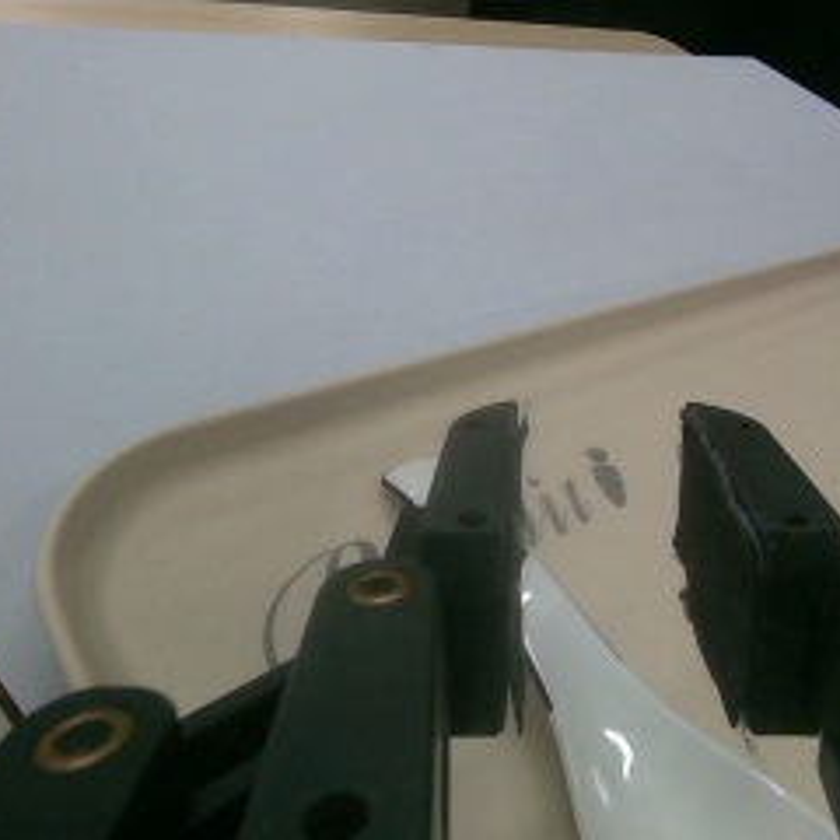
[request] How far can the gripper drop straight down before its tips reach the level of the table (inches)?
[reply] 2.3in
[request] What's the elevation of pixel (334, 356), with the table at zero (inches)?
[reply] 0.0in
